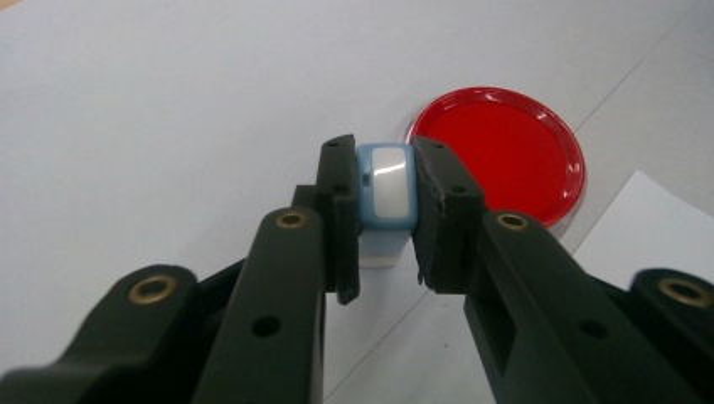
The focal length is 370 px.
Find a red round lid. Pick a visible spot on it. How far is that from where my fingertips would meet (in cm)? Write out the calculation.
Where the fingertips would meet: at (373, 186), depth ≈ 10.8 cm
Red round lid: at (512, 140), depth ≈ 16.4 cm
Ahead = object depth - fingertip depth = 16.4 - 10.8 = 5.6 cm
Right of the fingertips ≈ 6.5 cm
Down from the fingertips ≈ -2.3 cm
Straight-line distance = √(ahead² + right² + down²) = √(5.6² + 6.5² + (-2.3)²) = 8.9 cm
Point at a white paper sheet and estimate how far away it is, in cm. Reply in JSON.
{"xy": [652, 233], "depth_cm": 15.7}
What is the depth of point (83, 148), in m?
0.178
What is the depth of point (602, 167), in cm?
17.2
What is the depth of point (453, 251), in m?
0.089
